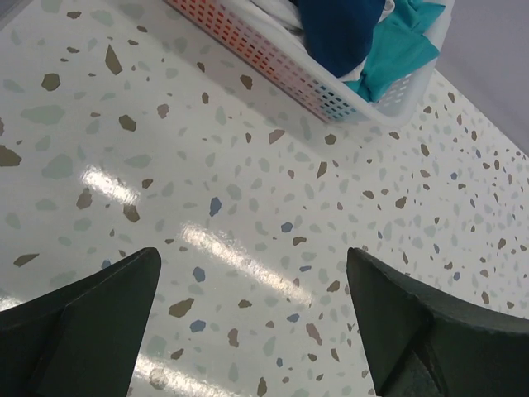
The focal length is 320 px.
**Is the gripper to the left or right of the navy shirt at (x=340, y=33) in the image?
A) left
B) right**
A

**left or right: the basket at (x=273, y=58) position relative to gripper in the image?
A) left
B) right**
B

